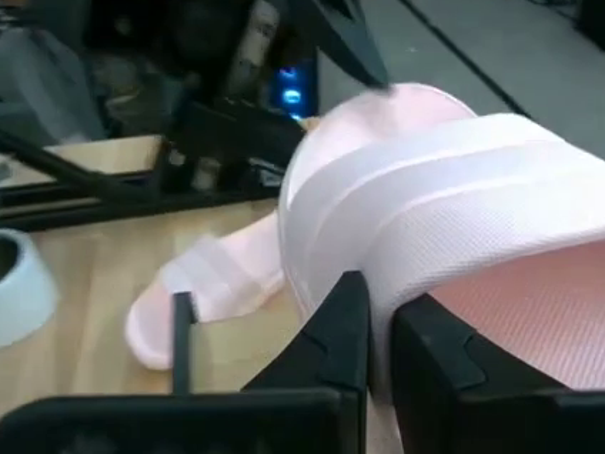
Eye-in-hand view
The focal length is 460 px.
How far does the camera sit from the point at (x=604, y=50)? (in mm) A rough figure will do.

Its depth is about 2918 mm.

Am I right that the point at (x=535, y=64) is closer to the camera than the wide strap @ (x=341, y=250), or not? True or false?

False

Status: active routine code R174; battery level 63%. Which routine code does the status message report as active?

The active routine code is R174.

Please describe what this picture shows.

A dark gripper holds a pale pink slipper in the foreground, while a similar slipper lies on a light wooden surface behind it, with a white roll at the left and dark equipment in the background.

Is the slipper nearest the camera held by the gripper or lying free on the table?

It is held between the dark jaws of the gripper.

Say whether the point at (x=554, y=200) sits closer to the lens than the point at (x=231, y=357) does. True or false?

True

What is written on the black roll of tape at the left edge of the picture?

The roll at the left is white, not black, and no writing is visible on it.

